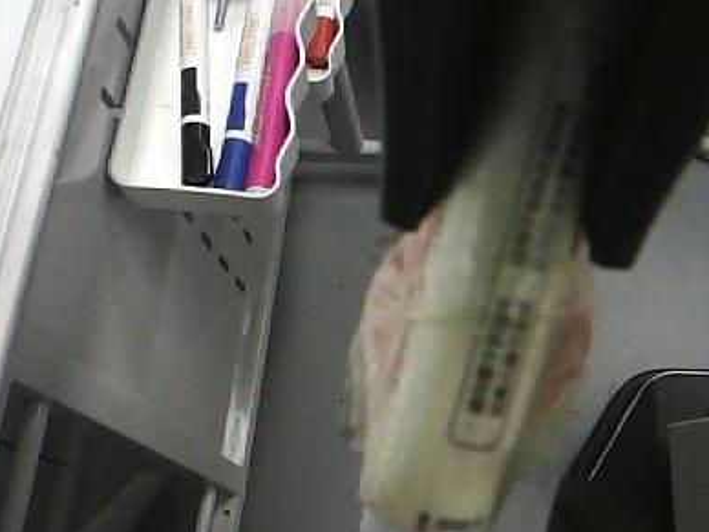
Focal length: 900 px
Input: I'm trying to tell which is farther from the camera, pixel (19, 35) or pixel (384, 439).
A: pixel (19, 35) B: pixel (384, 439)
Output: A
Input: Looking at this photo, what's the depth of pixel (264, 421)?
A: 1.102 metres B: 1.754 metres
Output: A
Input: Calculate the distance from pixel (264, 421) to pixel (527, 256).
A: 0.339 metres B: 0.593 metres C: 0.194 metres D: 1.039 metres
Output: D
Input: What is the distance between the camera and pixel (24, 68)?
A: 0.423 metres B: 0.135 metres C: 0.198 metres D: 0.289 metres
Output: D
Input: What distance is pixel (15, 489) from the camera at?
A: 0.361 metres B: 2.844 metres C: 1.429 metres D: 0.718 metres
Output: A
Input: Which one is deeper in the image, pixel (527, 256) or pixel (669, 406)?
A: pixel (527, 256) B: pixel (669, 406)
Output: B
